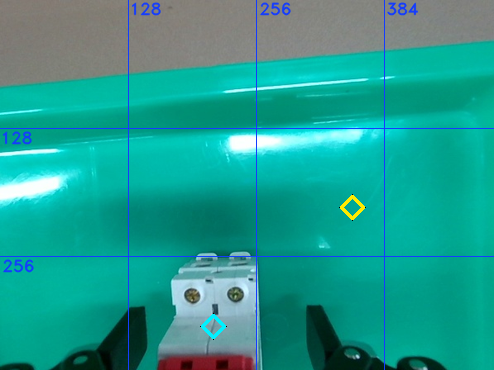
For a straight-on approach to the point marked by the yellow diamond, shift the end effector seven centimetres to the right and five centimetres up.
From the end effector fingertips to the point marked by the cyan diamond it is four centimetres.
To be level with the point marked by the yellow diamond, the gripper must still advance one centimetre.
